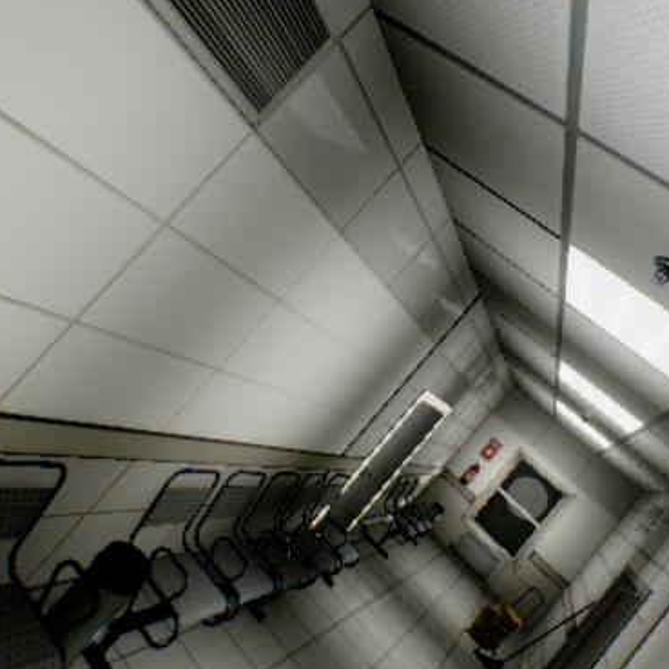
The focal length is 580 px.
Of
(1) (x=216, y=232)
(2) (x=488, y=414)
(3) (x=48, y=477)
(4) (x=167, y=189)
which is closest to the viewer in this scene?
(4) (x=167, y=189)

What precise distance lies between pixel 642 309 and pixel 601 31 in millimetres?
1733

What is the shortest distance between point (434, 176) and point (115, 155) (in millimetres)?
2087

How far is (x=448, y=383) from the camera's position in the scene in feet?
23.8

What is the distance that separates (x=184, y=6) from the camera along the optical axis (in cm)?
177

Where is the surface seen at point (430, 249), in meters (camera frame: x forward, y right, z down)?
(4.21, 0.73, -0.64)

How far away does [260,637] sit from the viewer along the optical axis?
4.69 m

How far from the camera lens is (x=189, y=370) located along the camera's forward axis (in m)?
3.11

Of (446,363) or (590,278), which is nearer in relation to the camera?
(590,278)

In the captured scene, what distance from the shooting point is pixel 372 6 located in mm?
2262

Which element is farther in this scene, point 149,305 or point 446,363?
point 446,363

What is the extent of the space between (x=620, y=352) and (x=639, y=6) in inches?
113

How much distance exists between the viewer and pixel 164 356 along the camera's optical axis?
2.89m

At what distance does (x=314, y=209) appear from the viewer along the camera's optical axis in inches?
115

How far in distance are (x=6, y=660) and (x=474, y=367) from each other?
6132mm

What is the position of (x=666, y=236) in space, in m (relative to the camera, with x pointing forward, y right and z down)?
(1.95, 1.22, -0.36)

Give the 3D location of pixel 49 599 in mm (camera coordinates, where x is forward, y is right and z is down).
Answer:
(3620, -1553, 1464)

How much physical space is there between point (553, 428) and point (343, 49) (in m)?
10.0

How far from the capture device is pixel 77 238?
2118 millimetres

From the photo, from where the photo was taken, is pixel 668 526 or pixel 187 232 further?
pixel 668 526

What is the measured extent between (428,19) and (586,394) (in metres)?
4.95

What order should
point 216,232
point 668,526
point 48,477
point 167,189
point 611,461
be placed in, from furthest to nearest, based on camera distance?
1. point 611,461
2. point 668,526
3. point 48,477
4. point 216,232
5. point 167,189

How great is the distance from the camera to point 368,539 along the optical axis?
334 inches
